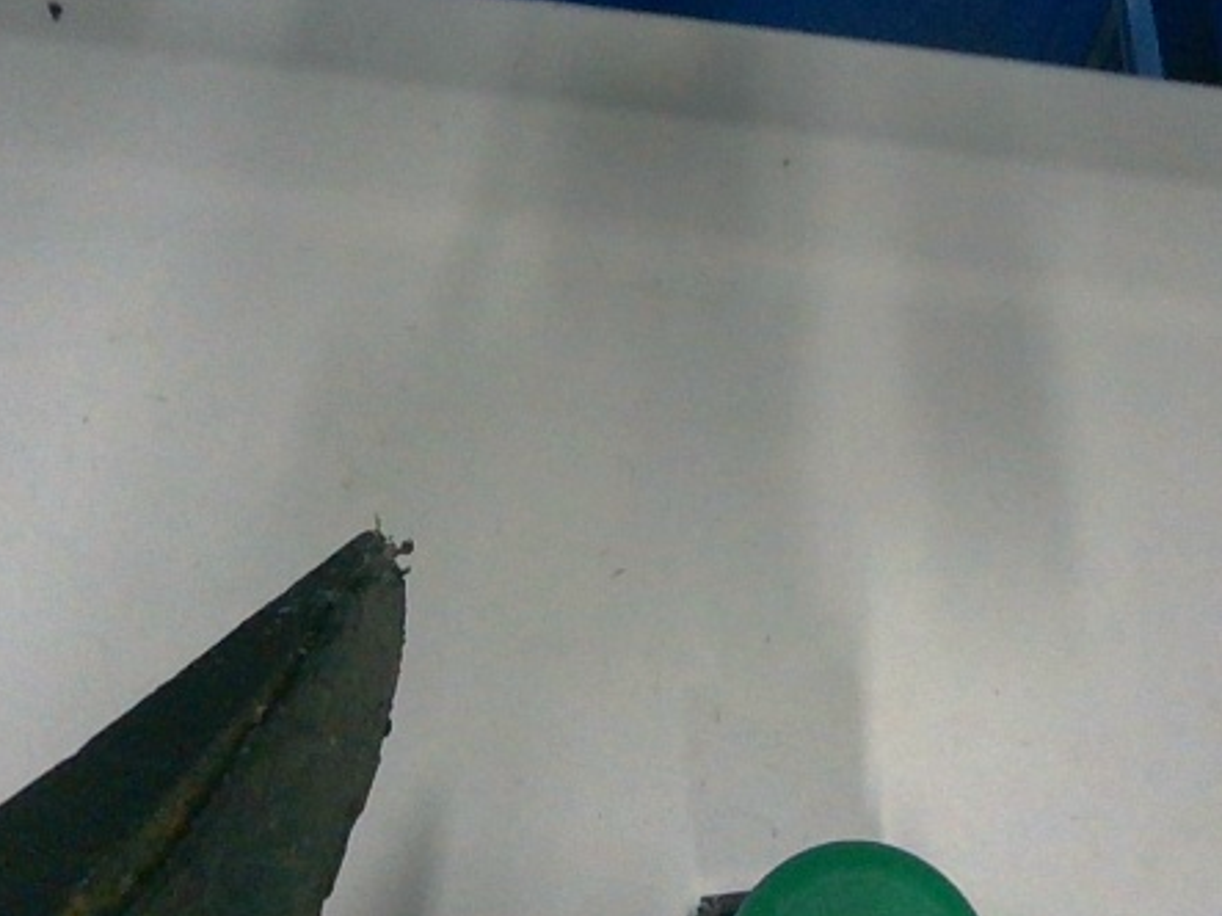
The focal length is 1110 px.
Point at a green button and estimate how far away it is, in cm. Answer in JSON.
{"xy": [845, 900], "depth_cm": 14.3}
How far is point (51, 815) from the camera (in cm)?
6.9
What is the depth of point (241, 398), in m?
0.253
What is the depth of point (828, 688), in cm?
23.3
